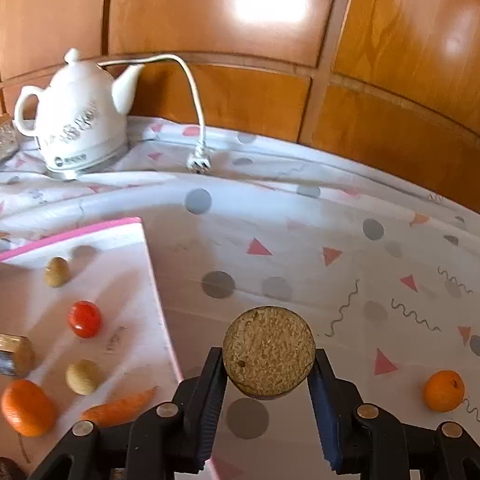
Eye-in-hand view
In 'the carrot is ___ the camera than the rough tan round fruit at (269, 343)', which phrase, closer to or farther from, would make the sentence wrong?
Closer to.

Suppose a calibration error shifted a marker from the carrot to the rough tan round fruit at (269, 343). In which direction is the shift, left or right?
Right.

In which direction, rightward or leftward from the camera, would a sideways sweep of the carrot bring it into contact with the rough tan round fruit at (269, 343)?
Rightward.

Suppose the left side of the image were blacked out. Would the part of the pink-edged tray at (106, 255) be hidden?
Yes.

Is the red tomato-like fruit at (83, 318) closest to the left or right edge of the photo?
Left.

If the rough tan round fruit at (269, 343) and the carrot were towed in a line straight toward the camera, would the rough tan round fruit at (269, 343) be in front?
Yes.

